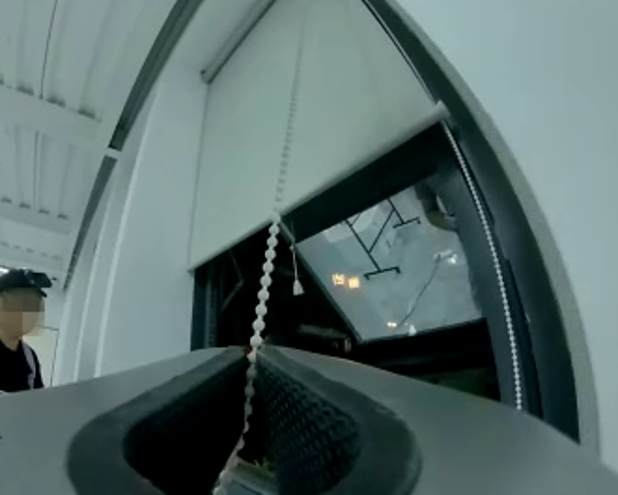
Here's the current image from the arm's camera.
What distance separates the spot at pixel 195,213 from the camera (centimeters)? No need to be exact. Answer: ~89 centimeters
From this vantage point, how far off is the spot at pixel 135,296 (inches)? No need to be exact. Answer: ~26 inches
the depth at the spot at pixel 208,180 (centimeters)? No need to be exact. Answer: ~88 centimeters
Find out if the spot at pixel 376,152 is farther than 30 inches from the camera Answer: no
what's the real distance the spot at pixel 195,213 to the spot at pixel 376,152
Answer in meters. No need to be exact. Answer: ~0.67 meters
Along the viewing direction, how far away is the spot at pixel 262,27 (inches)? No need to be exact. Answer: ~35 inches
